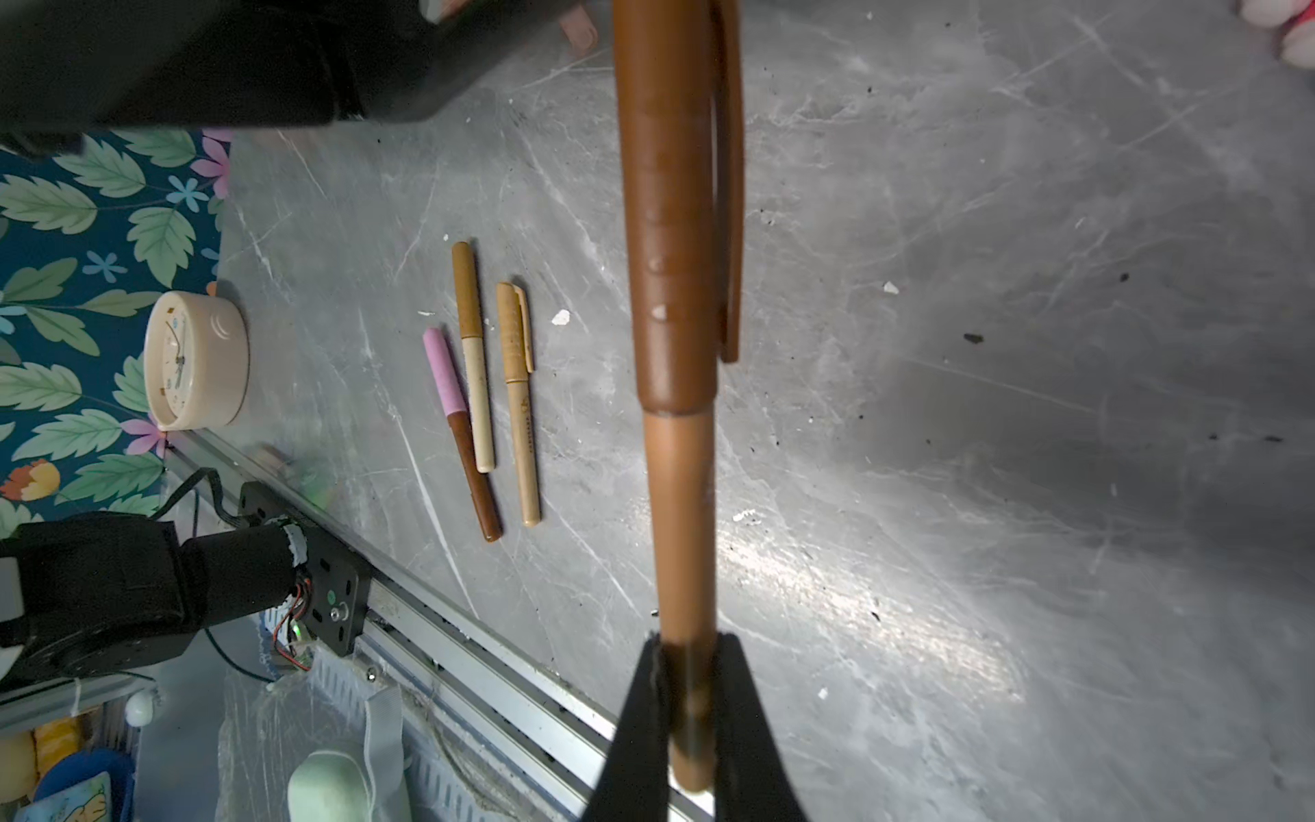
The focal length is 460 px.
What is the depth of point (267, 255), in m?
0.433
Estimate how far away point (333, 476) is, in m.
0.378
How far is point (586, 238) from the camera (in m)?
0.260
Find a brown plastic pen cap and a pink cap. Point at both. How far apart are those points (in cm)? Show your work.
Brown plastic pen cap: at (463, 258), depth ≈ 29.4 cm
Pink cap: at (435, 346), depth ≈ 30.5 cm
Gap across the image ≈ 5.7 cm
Depth gap = 30.5 − 29.4 = 1.1 cm
Straight-line distance = √(gap across the image² + depth gap²) = √(5.7² + 1.1²) = 5.8 cm
